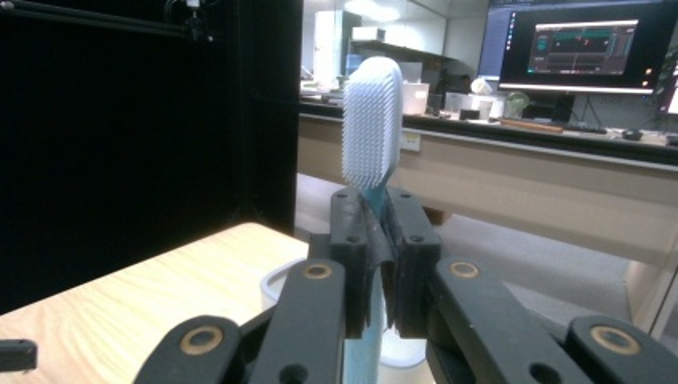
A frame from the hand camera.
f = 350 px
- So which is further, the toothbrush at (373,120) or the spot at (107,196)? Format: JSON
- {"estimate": "spot at (107,196)"}
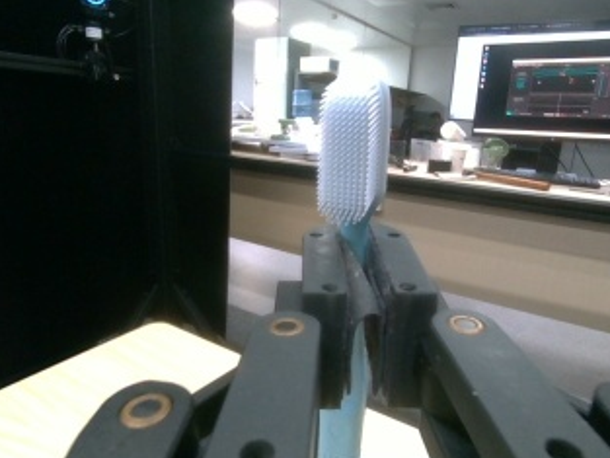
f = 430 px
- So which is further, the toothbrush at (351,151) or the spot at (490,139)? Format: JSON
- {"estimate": "spot at (490,139)"}
